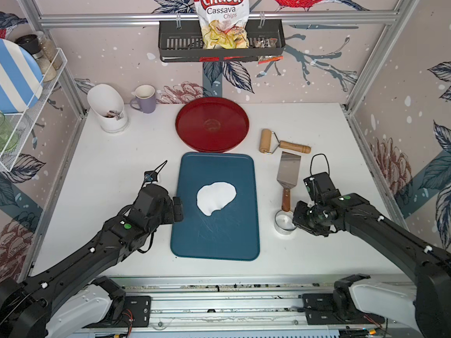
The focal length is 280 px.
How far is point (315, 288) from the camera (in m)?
0.811
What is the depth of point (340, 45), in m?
1.087
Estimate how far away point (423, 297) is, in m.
0.431
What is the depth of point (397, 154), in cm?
99.4
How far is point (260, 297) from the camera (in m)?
0.783
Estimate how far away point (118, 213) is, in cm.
65.6
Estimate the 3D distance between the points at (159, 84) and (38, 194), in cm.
61.5
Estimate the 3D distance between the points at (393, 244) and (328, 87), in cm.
85.8
